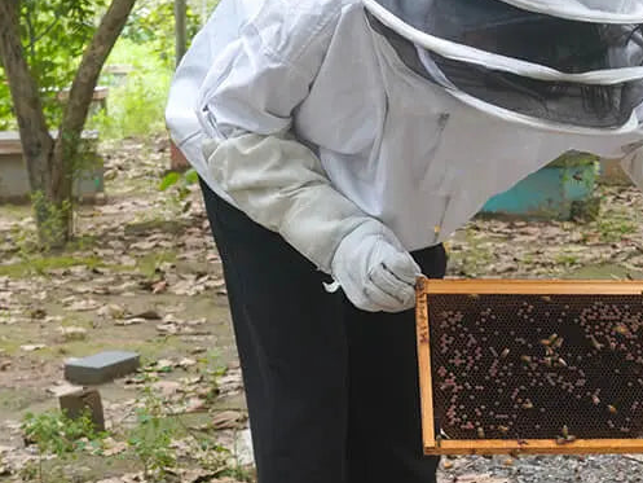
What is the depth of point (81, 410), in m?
5.523
